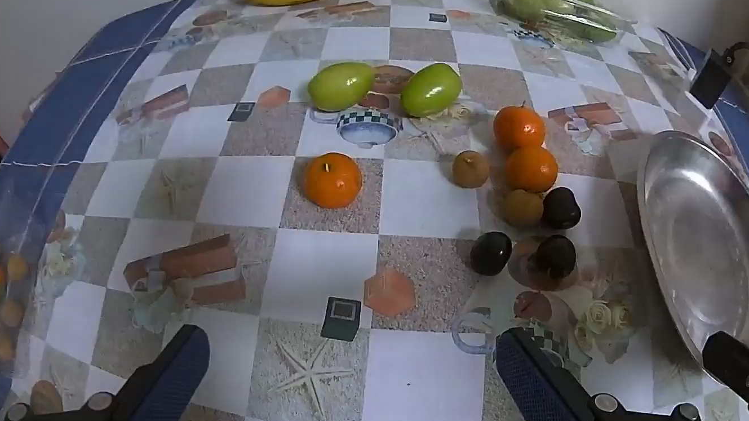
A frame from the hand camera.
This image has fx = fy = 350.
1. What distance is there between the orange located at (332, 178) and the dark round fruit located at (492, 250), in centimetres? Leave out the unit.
10
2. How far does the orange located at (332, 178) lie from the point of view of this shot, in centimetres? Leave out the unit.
21
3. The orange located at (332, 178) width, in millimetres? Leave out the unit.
36
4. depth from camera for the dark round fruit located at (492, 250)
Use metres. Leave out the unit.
0.19
